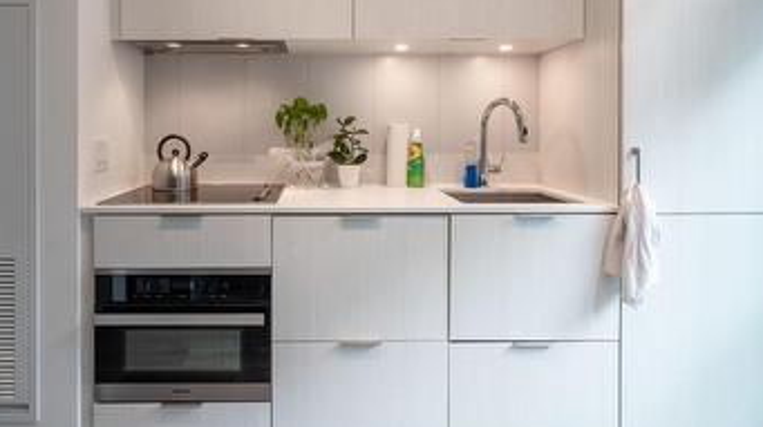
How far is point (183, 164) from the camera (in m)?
2.404
